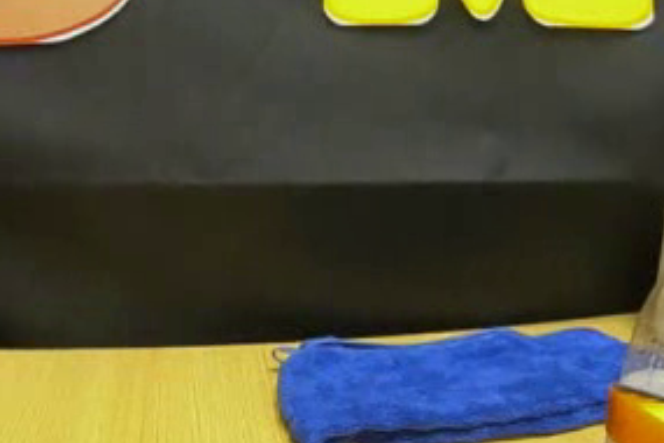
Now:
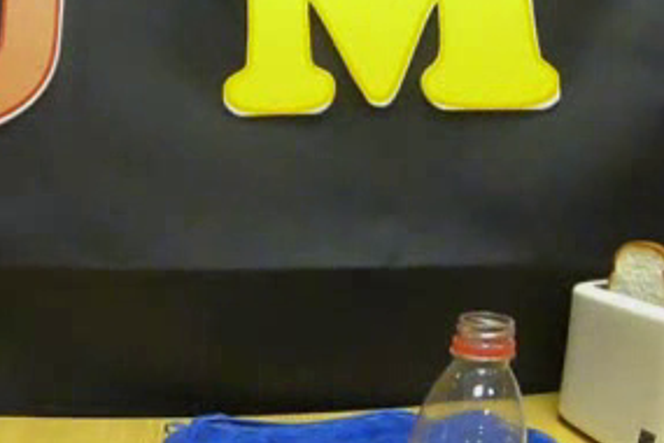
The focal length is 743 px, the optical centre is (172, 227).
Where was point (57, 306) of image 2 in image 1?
[148, 228]
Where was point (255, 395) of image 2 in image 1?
[354, 315]
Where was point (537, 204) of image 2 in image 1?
[633, 122]
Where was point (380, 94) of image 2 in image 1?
[483, 7]
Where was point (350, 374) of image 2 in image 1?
[452, 291]
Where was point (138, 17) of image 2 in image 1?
out of view
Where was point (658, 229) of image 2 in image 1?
out of view
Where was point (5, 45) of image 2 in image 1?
out of view
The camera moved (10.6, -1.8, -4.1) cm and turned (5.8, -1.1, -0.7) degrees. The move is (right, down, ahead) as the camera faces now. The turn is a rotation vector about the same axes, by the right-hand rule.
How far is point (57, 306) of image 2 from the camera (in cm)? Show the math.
Match in image 1: (148, 228)
Lens distortion: too large to triangulate
Depth by eye ≈ 73.4 cm
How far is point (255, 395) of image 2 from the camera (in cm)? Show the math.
Match in image 1: (354, 315)
Lens distortion: too large to triangulate
Depth by eye ≈ 71.8 cm
